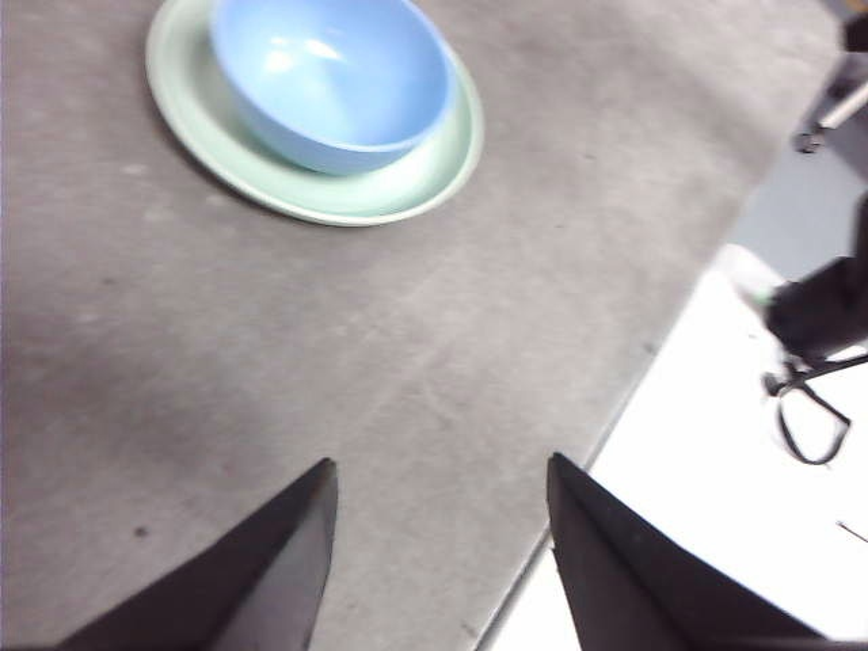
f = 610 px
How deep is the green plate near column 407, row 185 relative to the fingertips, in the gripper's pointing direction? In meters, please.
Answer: about 0.299 meters
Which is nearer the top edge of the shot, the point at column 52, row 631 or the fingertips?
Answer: the fingertips
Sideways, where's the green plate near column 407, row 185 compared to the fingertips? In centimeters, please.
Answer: 2.5 centimeters to the left
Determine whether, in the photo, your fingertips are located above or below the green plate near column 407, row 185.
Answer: below
